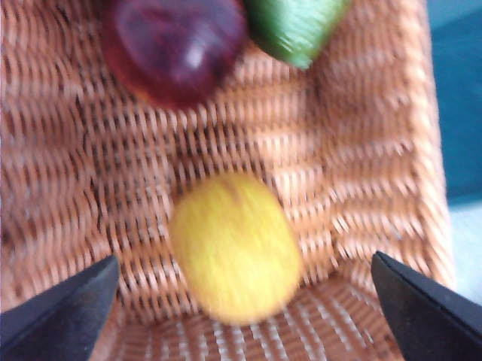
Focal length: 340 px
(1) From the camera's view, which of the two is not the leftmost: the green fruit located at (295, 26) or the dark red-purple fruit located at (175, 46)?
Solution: the green fruit
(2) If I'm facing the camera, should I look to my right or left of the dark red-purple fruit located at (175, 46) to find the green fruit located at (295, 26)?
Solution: left
